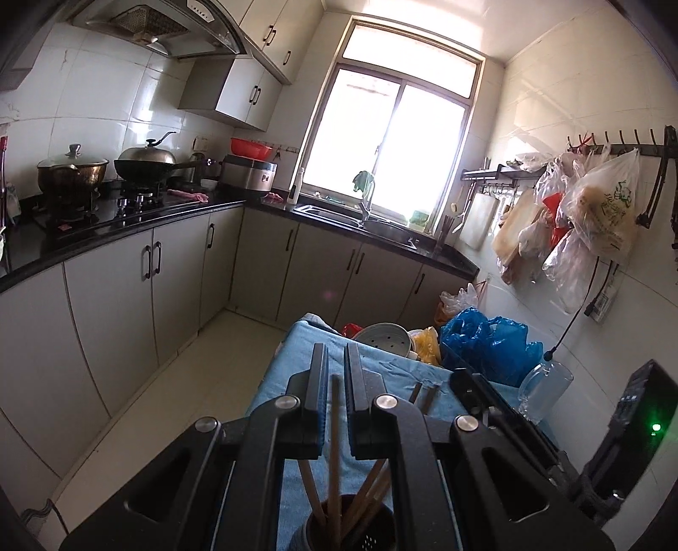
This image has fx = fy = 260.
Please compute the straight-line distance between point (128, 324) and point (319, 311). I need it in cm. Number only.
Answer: 112.6
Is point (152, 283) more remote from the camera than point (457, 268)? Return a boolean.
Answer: false
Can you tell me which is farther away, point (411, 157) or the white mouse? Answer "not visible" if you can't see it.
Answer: not visible
